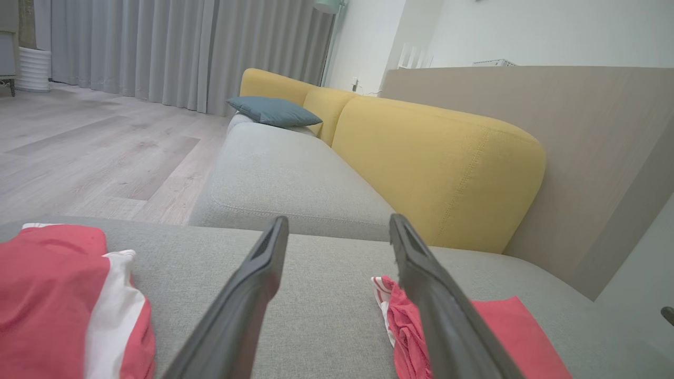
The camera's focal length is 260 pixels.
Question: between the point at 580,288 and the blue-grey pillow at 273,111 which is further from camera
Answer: The blue-grey pillow at 273,111.

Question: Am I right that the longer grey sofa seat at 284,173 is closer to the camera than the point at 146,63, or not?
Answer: Yes.

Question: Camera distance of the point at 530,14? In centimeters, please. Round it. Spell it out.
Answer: One hundred twelve centimetres.

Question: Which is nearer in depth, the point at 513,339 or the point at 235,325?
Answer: The point at 235,325.

